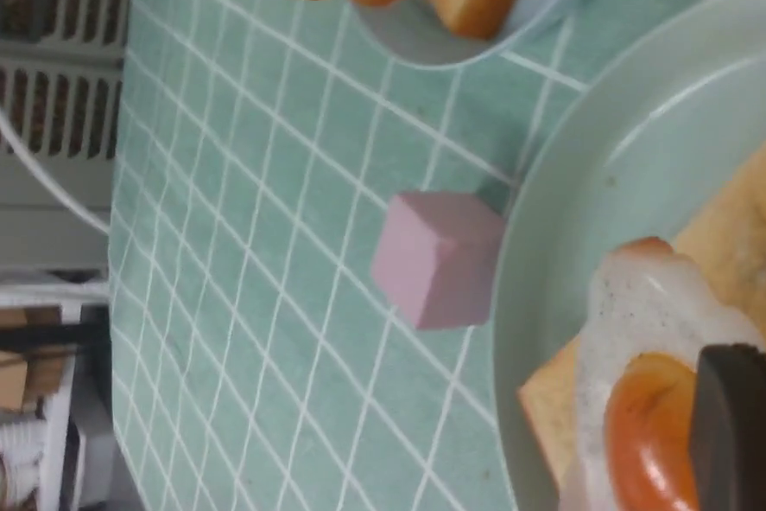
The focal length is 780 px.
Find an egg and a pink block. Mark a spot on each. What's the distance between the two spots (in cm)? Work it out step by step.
Egg: at (659, 316), depth ≈ 13.4 cm
Pink block: at (444, 230), depth ≈ 25.6 cm
Difference in the image plane ≈ 4.1 cm
Depth difference = 25.6 - 13.4 = 12.2 cm
Straight-line distance = sqrt(difference in the image plane^2 + depth difference^2) = sqrt(4.1^2 + 12.2^2) = 12.9 cm
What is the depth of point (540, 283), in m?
0.248
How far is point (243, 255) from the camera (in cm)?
45.9
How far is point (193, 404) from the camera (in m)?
0.518
